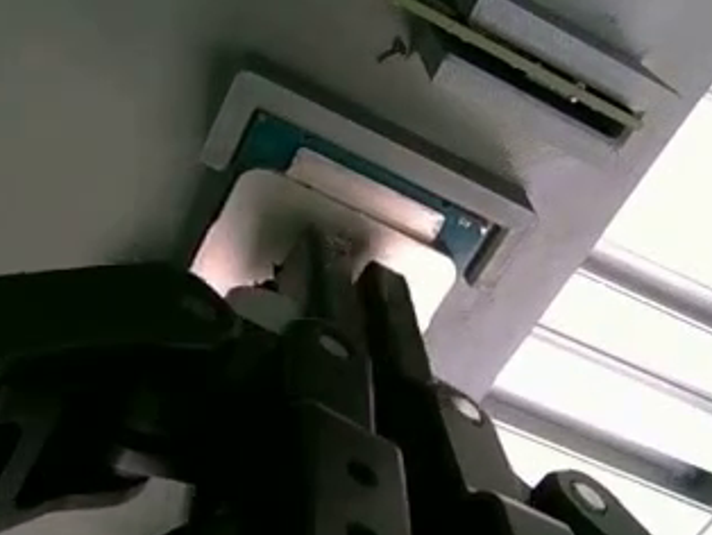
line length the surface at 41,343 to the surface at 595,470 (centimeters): 15.2
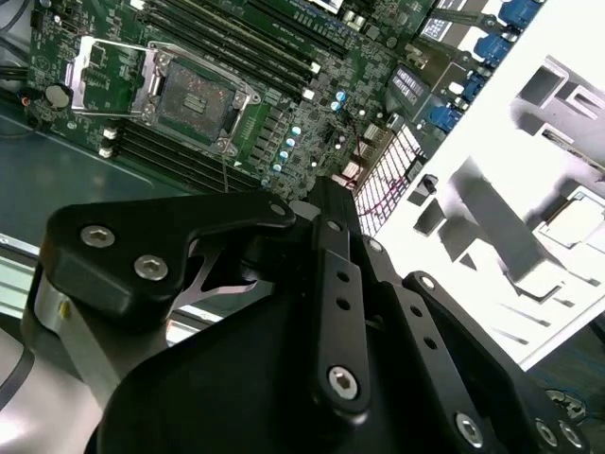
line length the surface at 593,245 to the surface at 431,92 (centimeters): 34.1
